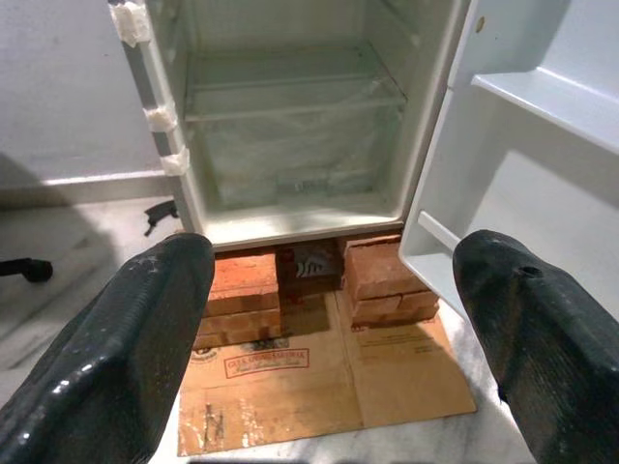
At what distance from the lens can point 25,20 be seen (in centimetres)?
78.3

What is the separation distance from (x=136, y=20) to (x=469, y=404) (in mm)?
851

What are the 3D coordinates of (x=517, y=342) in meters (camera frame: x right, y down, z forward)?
(0.039, 0.021, 0.074)

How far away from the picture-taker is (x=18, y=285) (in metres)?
0.94

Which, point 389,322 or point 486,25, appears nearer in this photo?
point 486,25

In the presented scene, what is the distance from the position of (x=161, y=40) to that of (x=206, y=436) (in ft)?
2.22

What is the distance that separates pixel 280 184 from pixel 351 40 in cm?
34.8

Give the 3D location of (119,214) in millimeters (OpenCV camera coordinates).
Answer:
(-541, -55, 1103)

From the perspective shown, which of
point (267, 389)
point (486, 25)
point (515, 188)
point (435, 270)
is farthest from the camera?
point (267, 389)

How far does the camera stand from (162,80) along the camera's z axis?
0.50 m

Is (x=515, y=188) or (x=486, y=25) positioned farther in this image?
(x=515, y=188)

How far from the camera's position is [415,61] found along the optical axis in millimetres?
626

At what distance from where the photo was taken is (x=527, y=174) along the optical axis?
47.3 cm

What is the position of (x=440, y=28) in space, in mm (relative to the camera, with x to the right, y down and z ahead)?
(176, -282, 535)

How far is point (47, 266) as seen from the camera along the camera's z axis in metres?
0.95

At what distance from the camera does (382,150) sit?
77.2 centimetres

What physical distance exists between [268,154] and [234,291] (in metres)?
0.26

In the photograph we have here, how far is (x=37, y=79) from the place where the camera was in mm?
863

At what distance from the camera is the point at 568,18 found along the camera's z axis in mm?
385

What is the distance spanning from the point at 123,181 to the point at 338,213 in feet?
2.15

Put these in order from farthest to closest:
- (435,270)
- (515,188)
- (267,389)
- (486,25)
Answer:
(267,389)
(435,270)
(515,188)
(486,25)

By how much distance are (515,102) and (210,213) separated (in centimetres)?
54.8
